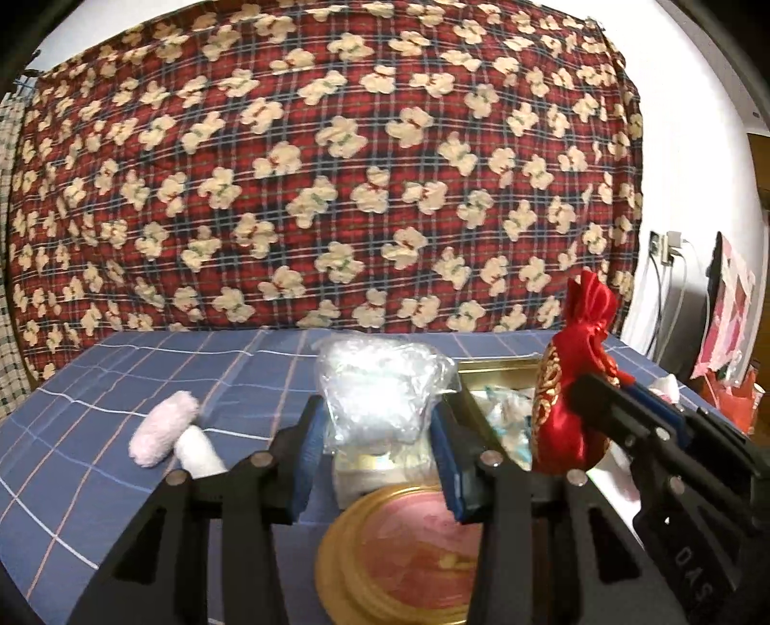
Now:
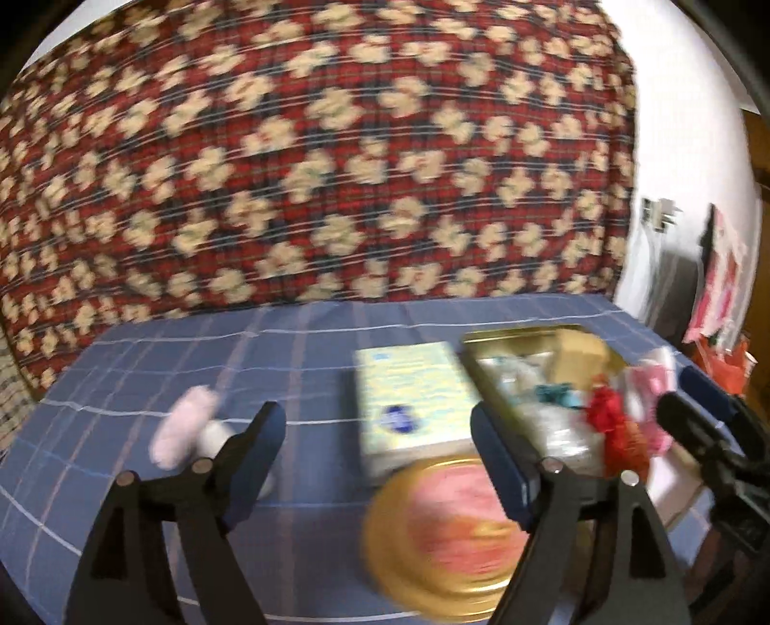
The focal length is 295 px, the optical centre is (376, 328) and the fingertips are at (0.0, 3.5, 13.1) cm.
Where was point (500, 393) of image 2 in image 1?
[489, 423]
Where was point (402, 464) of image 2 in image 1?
[373, 488]
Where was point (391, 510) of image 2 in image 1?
[350, 533]
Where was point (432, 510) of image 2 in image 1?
[393, 536]
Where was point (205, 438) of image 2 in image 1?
[183, 442]
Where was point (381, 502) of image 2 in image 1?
[341, 524]
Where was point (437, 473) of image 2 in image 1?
[402, 498]
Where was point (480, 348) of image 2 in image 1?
[473, 379]
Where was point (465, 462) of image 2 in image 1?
[434, 490]
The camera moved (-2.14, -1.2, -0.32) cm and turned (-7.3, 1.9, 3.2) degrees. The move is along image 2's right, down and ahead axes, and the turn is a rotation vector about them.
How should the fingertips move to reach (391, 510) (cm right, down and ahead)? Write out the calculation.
In image 1: (350, 533)
Lens distortion: too large to triangulate
Estimated depth ≈ 14.0 cm
Right of the camera ≈ 0.8 cm
Down from the camera ≈ 10.0 cm
Offset = (right, down, depth) - fingertips = (0.8, 10.0, 14.0) - (0.0, 3.5, 13.1) = (0.8, 6.5, 0.9) cm
Would the fingertips close on that exact spot? no
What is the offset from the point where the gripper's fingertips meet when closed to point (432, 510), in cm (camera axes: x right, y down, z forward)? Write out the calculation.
In image 1: (393, 536)
Lens distortion: too large to triangulate
Estimated depth ≈ 13.8 cm
Right of the camera ≈ 3.1 cm
Down from the camera ≈ 10.0 cm
Offset = (right, down, depth) - fingertips = (3.1, 10.0, 13.8) - (0.0, 3.5, 13.1) = (3.1, 6.5, 0.7) cm
Would the fingertips close on that exact spot? no
